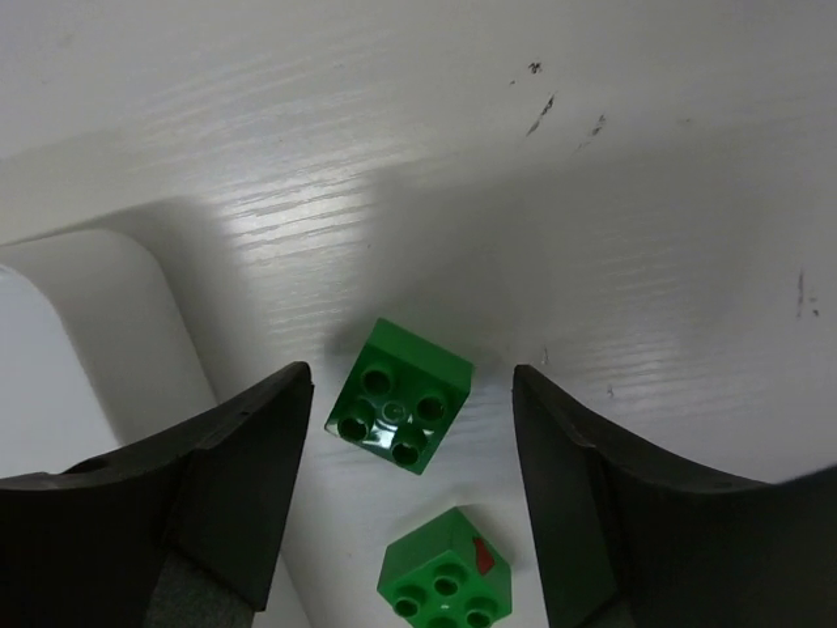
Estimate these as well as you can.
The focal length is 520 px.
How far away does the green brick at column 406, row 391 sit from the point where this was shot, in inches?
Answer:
Approximately 5.5 inches.
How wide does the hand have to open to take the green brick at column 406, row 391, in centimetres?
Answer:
Approximately 3.1 centimetres.
